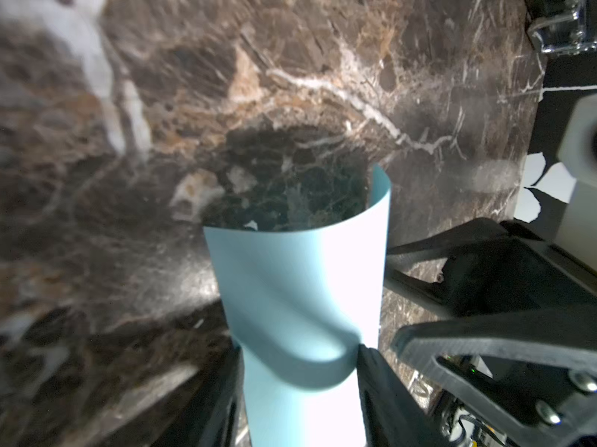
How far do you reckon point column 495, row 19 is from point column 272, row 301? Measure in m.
0.29 metres
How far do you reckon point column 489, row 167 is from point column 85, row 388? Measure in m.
0.39 metres
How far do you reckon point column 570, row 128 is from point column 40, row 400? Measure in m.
0.19 metres
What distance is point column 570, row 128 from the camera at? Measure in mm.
100 millimetres
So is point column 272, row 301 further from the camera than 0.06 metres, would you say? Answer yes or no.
yes
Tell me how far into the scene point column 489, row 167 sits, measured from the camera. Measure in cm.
30 centimetres
